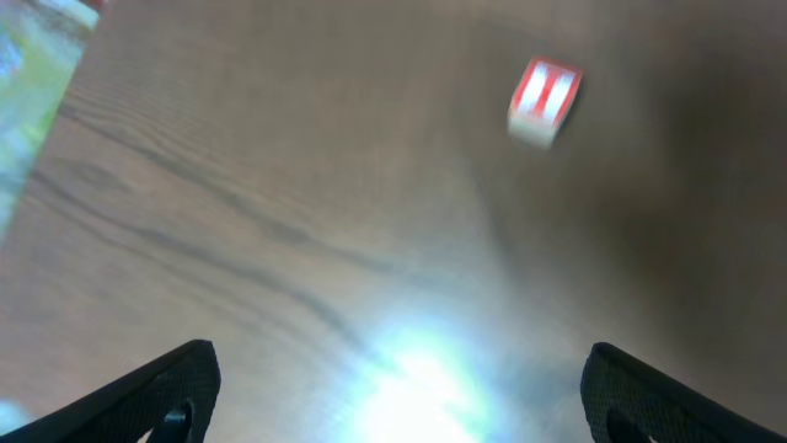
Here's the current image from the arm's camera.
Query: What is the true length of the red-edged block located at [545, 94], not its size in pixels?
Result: My estimate is 4.9cm.
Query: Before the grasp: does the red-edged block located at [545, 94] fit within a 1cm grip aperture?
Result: No.
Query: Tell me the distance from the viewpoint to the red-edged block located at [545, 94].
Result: It's 22.6cm away.
